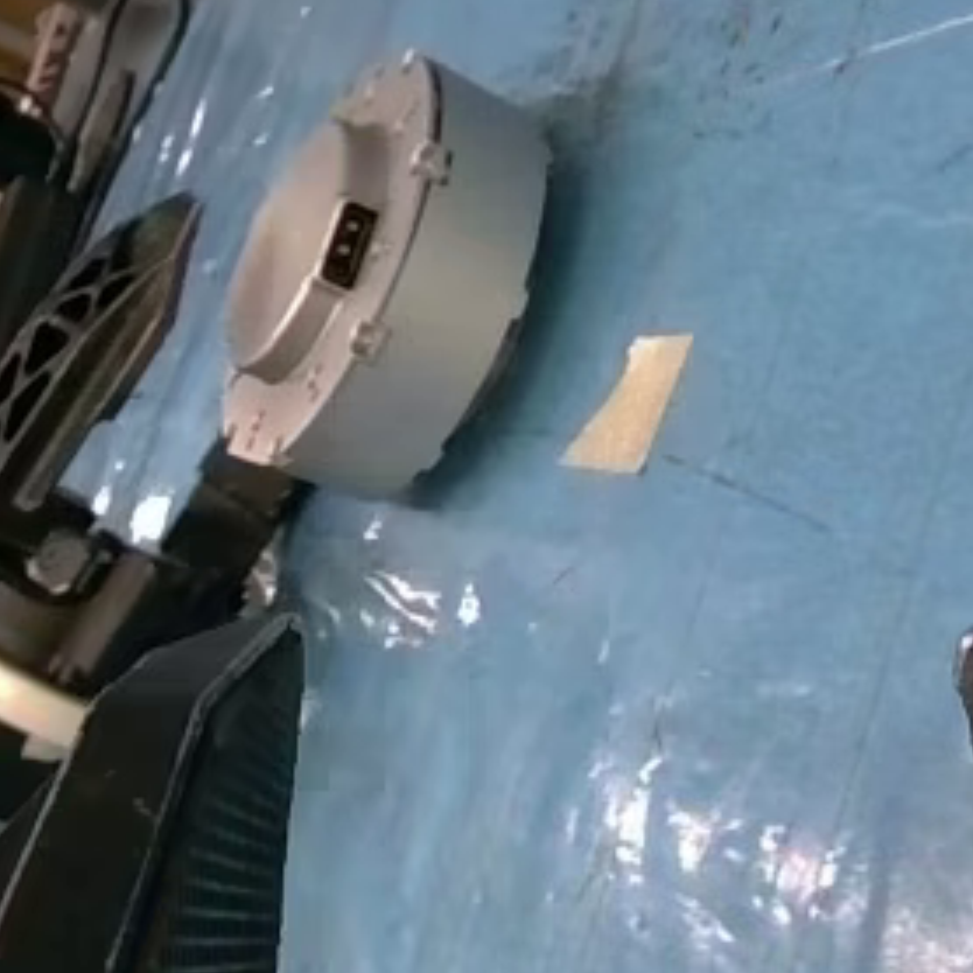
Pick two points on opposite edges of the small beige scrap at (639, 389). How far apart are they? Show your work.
Actual size ≈ 2.3 cm
Edge pixels: (600, 469), (666, 338)
Apparent size = √((666 - 600)² + (469 - 338)²) = 147 px
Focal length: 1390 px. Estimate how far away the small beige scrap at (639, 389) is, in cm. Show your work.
Distance from the camera = focal length × actual size / apparent size = 1390 × 2.3 / 147 = 21.7 cm
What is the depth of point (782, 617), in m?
0.175
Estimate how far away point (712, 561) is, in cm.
19.2
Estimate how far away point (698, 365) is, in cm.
21.1
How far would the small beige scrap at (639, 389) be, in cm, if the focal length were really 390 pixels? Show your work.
Distance from the camera = focal length × actual size / apparent size = 390 × 2.3 / 147 = 6.1 cm
